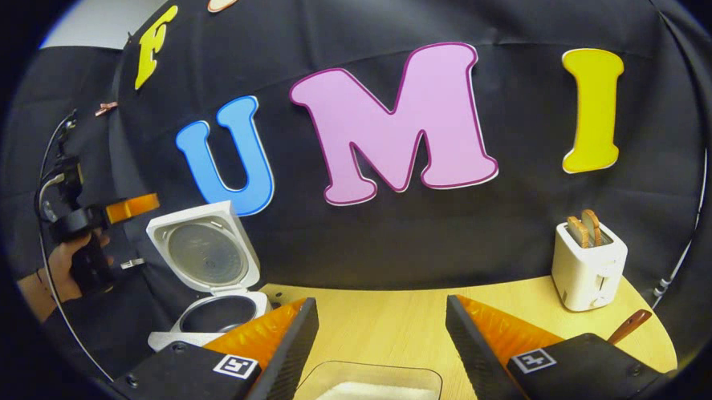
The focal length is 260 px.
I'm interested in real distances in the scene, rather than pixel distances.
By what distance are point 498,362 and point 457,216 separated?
1.535ft

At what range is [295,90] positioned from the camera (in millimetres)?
452

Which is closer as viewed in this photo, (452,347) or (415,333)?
(452,347)

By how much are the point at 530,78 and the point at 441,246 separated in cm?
44.6

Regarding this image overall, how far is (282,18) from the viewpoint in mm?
389

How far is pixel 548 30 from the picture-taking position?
0.27 meters

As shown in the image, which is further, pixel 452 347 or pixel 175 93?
pixel 175 93

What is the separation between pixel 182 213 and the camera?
427 mm

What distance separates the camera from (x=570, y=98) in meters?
0.33

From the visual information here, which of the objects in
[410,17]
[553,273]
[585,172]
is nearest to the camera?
[410,17]

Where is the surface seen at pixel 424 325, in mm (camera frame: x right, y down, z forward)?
(152, 330, 514)

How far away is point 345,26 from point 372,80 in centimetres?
14.0

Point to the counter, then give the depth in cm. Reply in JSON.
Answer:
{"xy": [386, 321], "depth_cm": 56.3}

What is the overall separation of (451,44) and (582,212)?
1.643ft

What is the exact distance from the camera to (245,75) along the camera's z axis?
1.515 ft

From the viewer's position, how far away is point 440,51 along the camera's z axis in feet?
1.19

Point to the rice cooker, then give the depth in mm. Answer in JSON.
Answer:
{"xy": [209, 280], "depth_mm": 519}

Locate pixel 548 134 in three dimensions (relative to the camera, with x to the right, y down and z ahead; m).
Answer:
(0.367, -0.141, 0.376)

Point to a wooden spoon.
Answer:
(628, 326)

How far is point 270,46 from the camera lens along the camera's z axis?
16.62 inches
